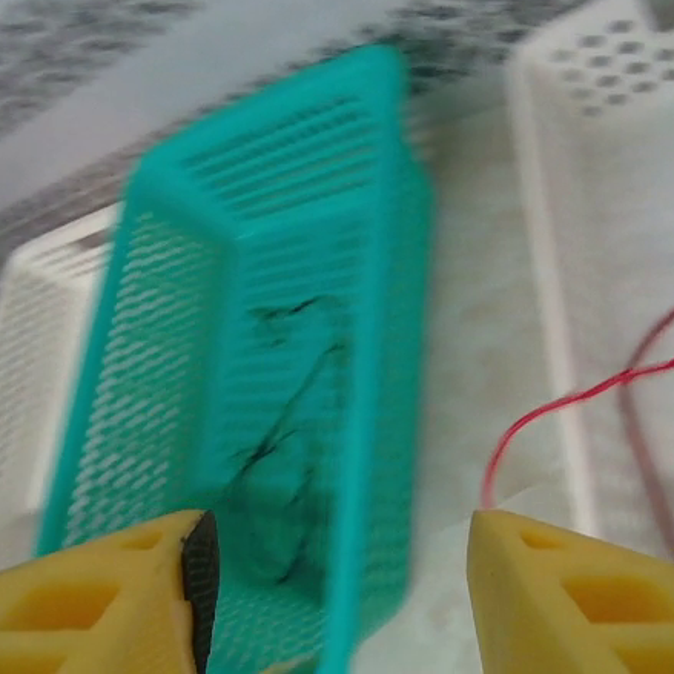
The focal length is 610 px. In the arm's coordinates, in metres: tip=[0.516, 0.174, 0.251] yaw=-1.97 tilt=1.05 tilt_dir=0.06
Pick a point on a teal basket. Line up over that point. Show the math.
Teal basket: at (115, 415)
Where the gripper would land: (672, 573)
Offset right in the picture ≈ -0.329 m
Offset up in the picture ≈ 0.114 m
Picture right, in the arm's axes = (cos(yaw), sin(yaw)) = (cos(-1.97), sin(-1.97)) = (-0.389, -0.921)
Picture up, in the arm's axes = (-sin(yaw), cos(yaw)) = (0.921, -0.389)
Move = offset right * picture right + offset up * picture up = -0.329 * (-0.389, -0.921) + 0.114 * (0.921, -0.389) = (0.233, 0.259) m
Goal = tip + move = (0.516, 0.174) + (0.233, 0.259) = (0.749, 0.433) m
Distance to move = sqrt(0.233^2 + 0.259^2) = 0.348 m
Already lined up (within 0.02 m)? 0.348 >= 0.02, so no
